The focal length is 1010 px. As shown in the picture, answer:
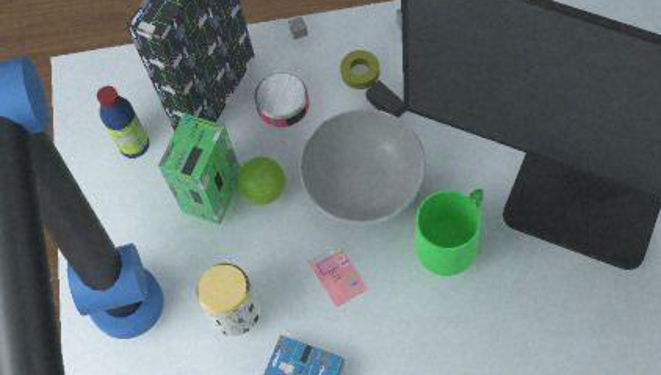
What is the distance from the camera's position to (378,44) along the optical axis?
1.68 meters

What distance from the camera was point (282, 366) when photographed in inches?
56.36

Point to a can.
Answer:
(227, 298)

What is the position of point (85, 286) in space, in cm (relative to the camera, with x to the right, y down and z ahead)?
(-32.8, 13.2, 137.7)

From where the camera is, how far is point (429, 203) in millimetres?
1454

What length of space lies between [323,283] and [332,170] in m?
0.18

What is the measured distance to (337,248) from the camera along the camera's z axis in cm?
152.8

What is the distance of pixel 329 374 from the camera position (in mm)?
1421

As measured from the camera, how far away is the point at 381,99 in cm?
160.1

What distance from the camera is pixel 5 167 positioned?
102.3 centimetres

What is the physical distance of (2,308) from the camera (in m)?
0.98

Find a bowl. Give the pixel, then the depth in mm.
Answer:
(362,167), 1579 mm

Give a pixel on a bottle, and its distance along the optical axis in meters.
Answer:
[122, 123], 1.523 meters

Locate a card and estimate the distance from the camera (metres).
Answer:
(337, 275), 1.510 metres

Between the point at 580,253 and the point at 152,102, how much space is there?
72.4cm

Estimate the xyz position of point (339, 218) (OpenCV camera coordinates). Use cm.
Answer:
(1.3, 4.6, 147.9)
